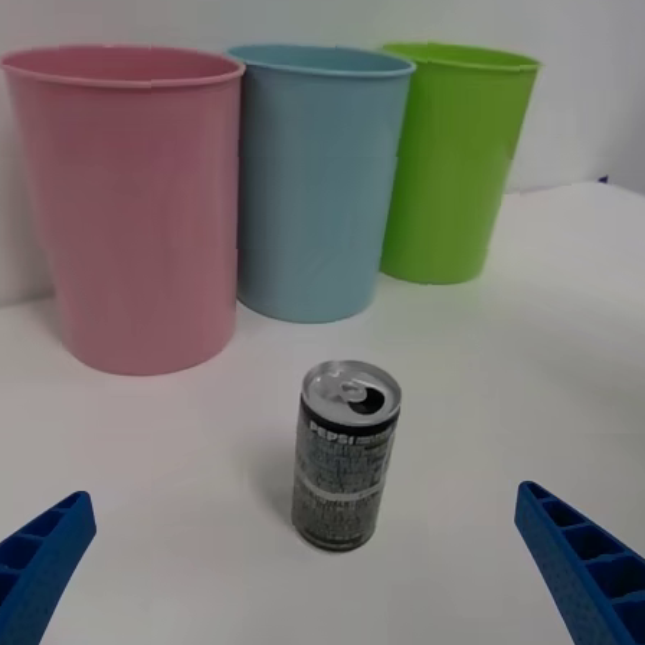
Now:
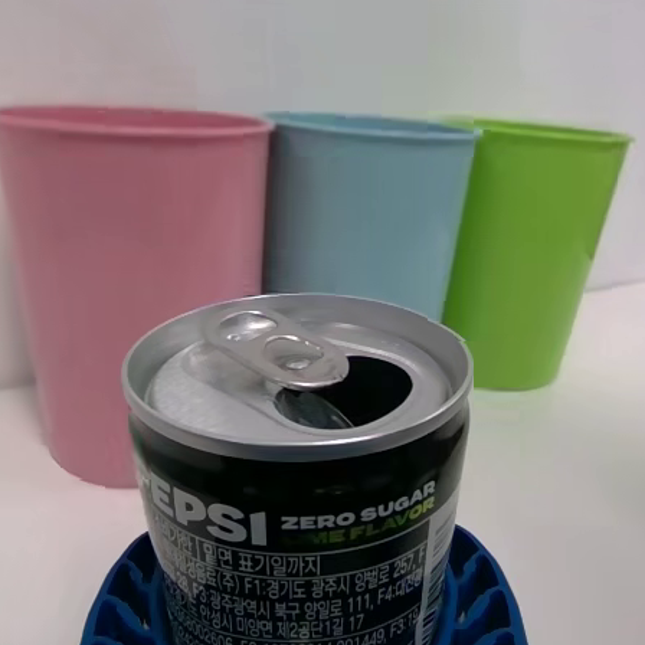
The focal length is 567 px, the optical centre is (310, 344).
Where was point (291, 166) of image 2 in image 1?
[258, 101]
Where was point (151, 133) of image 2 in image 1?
[153, 85]
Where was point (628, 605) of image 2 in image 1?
[523, 429]
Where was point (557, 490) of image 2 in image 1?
[478, 357]
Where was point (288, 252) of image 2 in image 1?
[258, 175]
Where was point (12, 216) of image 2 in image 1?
[33, 155]
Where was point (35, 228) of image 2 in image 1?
[57, 165]
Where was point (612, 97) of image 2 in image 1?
[534, 16]
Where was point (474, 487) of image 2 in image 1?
[415, 359]
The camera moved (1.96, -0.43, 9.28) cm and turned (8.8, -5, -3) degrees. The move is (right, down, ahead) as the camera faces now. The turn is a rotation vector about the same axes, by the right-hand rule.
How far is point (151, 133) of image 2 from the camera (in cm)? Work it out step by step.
In image 1: (153, 85)
Lens distortion: small
Corrected for the turn = (153, 85) rotated by (-8.8, 5, 3) degrees = (223, 182)
Disparity in x = 223 - 151 = 72 px
Pixels from centre = 223 - 310 = -87 px
Depth = (focal length * move right - pixels from centre * move ahead) / disparity = (567 * 1.96 - (-87) * 9.28) / 72 = (1111.32 - (-807.36)) / 72 = 1918.68 / 72 = 26.6 cm
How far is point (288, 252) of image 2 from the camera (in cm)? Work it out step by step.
In image 1: (258, 175)
Lens distortion: small
Corrected for the turn = (258, 175) rotated by (-8.8, 5, 3) degrees = (315, 266)
Disparity in x = 315 - 288 = 27 px
Pixels from centre = 315 - 310 = 5 px
Depth = (focal length * move right - pixels from centre * move ahead) / disparity = (567 * 1.96 - 5 * 9.28) / 27 = (1111.32 - 46.4) / 27 = 1064.92 / 27 = 39.4 cm
